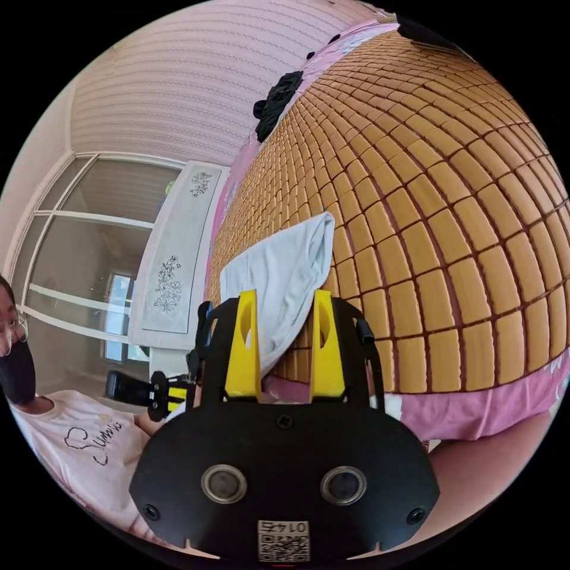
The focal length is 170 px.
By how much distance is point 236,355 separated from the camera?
7.1cm

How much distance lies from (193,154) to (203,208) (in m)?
0.81

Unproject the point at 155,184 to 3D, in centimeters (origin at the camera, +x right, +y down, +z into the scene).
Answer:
(-146.7, -118.6, 128.6)

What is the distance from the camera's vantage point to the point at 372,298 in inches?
5.38

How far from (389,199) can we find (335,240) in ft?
0.25

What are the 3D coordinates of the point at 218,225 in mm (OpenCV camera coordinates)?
(-572, -547, 1271)

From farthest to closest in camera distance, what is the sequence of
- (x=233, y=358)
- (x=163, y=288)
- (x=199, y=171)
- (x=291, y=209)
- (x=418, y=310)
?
(x=199, y=171) → (x=163, y=288) → (x=291, y=209) → (x=418, y=310) → (x=233, y=358)

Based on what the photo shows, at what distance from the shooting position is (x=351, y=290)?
158mm

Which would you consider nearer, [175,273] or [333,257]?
[333,257]

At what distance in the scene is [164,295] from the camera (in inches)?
41.84

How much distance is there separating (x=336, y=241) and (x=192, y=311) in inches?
48.79

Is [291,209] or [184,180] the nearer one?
[291,209]

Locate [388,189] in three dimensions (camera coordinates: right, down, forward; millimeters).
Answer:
(103, -101, 129)

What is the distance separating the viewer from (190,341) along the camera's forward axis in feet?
3.54

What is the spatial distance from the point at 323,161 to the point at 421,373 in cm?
30.8

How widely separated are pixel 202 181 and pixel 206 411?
1.99 meters

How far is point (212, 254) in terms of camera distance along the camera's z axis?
1230 mm

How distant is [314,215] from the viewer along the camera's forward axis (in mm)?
225

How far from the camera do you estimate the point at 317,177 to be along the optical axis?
230 mm

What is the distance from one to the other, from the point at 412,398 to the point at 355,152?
0.28 m

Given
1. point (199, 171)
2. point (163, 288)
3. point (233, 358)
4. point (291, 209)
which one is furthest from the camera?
point (199, 171)

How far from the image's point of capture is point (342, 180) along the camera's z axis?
0.19 m
